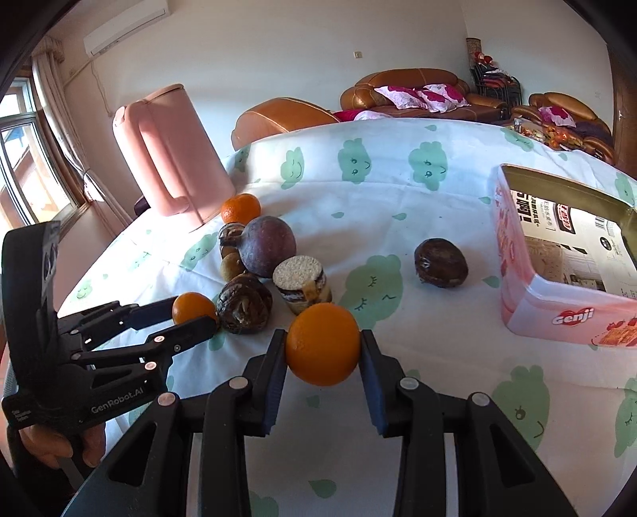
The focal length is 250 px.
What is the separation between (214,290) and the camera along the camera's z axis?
211 mm

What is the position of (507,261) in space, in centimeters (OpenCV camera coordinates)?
(12.5, -0.8, 12.9)

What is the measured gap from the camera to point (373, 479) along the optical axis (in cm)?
8.6

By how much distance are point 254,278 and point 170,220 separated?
23.7cm

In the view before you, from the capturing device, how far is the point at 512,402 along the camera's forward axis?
88 millimetres

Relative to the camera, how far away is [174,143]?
24.7 centimetres

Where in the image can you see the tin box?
(565,318)

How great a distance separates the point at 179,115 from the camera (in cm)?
23.8

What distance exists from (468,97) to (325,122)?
2.757 m

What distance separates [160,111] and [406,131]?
1.028ft

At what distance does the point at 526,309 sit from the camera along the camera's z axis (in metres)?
0.100

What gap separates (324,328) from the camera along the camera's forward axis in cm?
10.3

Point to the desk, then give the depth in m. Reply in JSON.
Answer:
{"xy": [438, 350], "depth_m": 0.126}

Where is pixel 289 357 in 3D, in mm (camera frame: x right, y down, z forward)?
(-14, 37, 104)

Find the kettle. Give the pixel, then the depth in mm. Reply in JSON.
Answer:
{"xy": [176, 154], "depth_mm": 256}

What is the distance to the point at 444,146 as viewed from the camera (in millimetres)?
219

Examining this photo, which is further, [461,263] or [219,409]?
[461,263]

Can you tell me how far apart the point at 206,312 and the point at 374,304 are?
12.4 cm

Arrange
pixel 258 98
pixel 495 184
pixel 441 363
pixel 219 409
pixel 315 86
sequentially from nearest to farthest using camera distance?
pixel 219 409 → pixel 441 363 → pixel 495 184 → pixel 258 98 → pixel 315 86

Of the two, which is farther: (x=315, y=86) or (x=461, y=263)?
(x=315, y=86)
